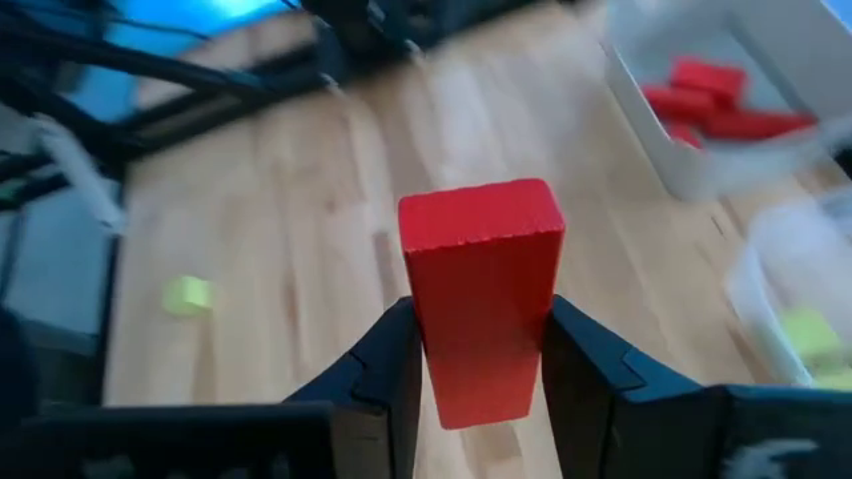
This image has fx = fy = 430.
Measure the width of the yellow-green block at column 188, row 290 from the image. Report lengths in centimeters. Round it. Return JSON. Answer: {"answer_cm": 5}
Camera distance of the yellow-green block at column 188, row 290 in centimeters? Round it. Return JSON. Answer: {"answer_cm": 45}
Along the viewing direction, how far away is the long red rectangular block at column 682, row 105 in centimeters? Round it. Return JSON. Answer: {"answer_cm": 38}
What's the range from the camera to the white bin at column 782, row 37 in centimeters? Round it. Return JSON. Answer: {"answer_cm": 37}
